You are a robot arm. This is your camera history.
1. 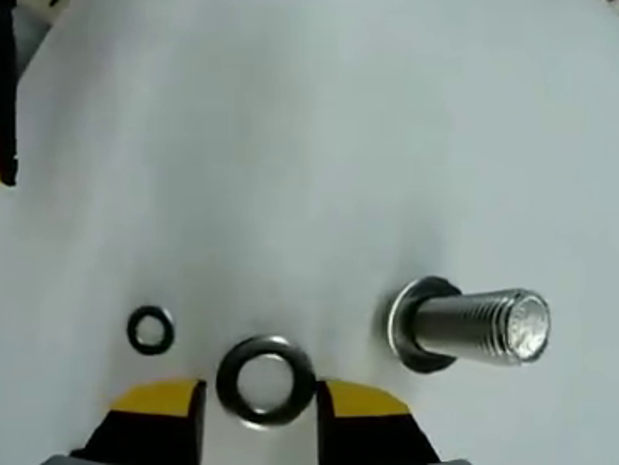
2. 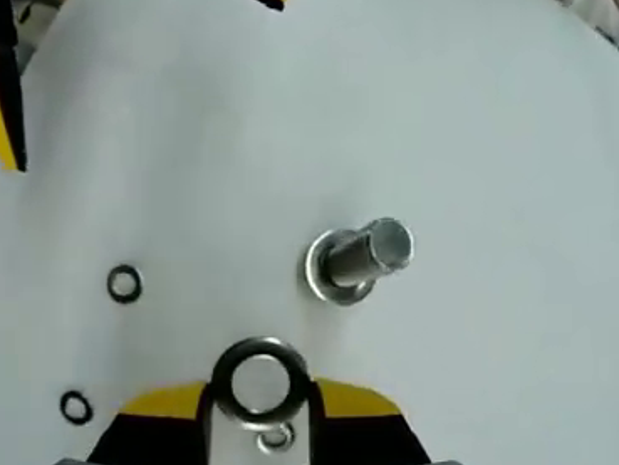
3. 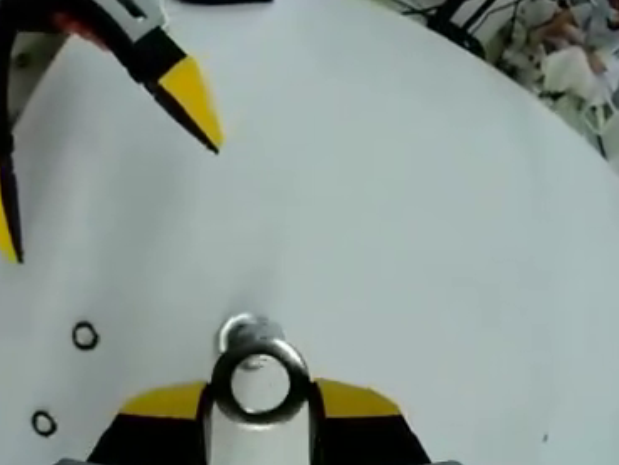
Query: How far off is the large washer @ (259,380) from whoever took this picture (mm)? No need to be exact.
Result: roughly 220 millimetres
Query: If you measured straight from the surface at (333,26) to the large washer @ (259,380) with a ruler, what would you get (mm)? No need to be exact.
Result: roughly 346 millimetres
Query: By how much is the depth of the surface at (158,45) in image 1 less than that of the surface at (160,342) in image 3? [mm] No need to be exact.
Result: 57 millimetres
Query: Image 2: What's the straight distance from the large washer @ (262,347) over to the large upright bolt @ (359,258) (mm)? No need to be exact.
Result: roughly 49 millimetres
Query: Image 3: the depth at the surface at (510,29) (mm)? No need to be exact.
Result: roughly 1828 millimetres
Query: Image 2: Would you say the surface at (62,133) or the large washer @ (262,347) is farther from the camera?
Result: the surface at (62,133)
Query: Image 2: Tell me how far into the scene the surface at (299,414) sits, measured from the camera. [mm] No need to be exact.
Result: roughly 160 millimetres
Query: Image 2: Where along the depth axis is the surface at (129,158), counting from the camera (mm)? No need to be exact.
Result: roughly 170 millimetres
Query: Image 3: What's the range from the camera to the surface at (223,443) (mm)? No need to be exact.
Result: roughly 200 millimetres
